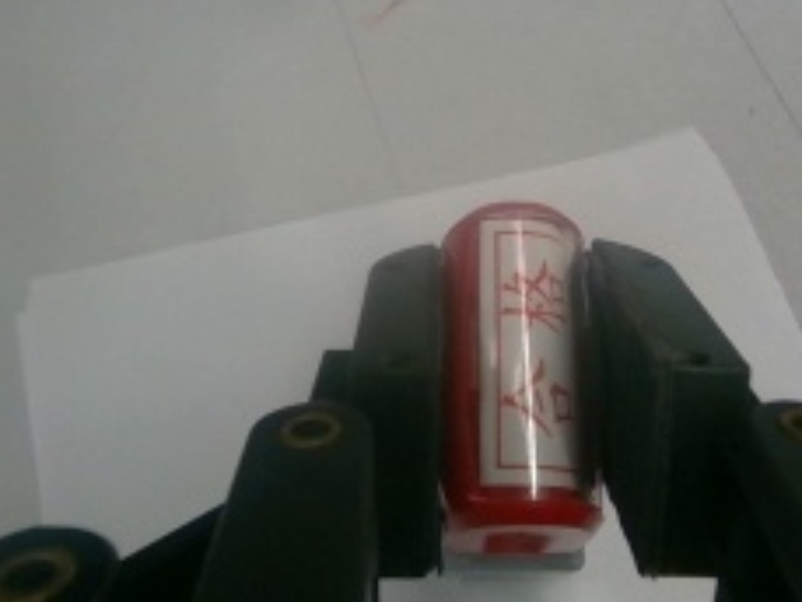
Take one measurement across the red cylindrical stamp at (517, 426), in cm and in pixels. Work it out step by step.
Actual size ≈ 4.6 cm
Endpoints: (506, 204), (524, 553)
Size in pixels = √((524 - 506)² + (553 - 204)²) = 349 px
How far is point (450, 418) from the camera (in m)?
0.091
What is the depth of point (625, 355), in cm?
8.5
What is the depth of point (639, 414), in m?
0.079
